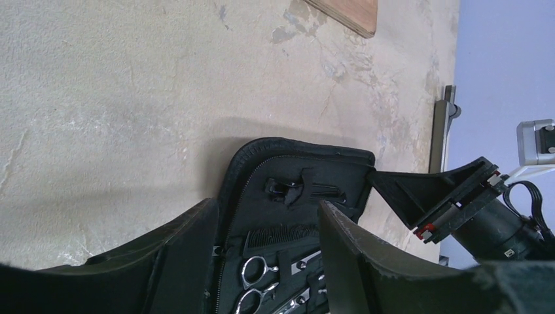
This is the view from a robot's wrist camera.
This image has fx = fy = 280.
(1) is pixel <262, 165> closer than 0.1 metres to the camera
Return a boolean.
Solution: false
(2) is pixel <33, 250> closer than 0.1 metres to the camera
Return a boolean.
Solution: false
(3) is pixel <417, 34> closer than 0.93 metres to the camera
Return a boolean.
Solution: true
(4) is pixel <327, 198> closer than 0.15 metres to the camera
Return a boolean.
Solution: false
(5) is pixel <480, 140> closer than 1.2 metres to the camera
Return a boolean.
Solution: true
